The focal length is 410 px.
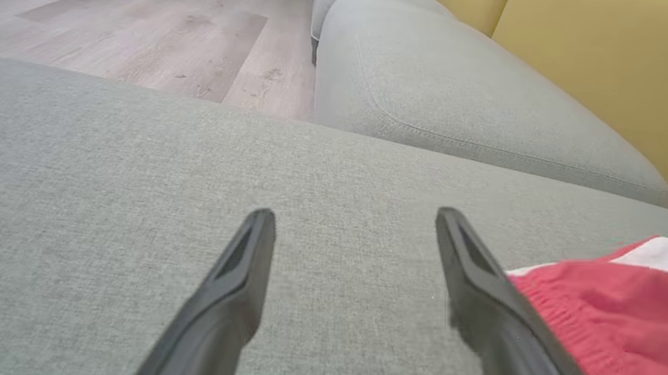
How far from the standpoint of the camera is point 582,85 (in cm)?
99.3

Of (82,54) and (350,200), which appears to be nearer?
(350,200)

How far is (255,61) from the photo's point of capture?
158.9 cm

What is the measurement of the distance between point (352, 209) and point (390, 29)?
0.783 meters

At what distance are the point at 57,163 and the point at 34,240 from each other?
65mm

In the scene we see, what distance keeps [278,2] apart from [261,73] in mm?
1345

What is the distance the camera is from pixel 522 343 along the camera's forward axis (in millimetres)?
67

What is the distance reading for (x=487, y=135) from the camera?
0.577 meters

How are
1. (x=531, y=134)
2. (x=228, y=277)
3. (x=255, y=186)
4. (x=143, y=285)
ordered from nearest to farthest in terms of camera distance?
(x=228, y=277) < (x=143, y=285) < (x=255, y=186) < (x=531, y=134)

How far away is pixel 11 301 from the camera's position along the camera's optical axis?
158mm

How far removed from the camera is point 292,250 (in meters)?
0.215

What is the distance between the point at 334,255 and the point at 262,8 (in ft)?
7.983

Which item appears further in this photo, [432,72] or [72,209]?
[432,72]

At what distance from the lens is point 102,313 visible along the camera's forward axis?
0.162 meters

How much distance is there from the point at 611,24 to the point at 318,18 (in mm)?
1106

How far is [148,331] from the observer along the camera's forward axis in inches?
6.33

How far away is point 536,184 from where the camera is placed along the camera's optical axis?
0.386m

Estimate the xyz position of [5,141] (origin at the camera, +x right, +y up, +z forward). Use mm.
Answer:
(-189, 27, 240)

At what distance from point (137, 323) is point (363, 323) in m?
0.093

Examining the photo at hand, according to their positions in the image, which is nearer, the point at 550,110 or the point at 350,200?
the point at 350,200

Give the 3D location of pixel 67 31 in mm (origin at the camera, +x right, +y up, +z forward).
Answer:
(-865, 509, 1355)

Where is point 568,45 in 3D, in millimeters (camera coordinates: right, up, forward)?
(640, 387, 1085)

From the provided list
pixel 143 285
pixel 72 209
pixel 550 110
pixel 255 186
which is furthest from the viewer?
pixel 550 110
